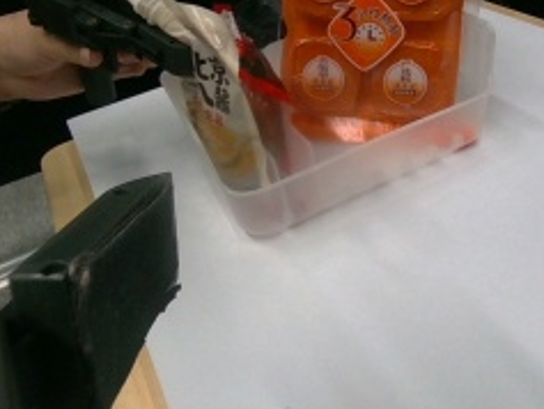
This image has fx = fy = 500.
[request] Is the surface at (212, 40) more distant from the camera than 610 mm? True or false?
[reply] false
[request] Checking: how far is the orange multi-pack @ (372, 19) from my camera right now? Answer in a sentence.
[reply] From where the picture was taken, the orange multi-pack @ (372, 19) is about 382 mm away.
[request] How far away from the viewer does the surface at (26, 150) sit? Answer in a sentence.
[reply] Seen from the camera, the surface at (26, 150) lies at a depth of 1264 mm.
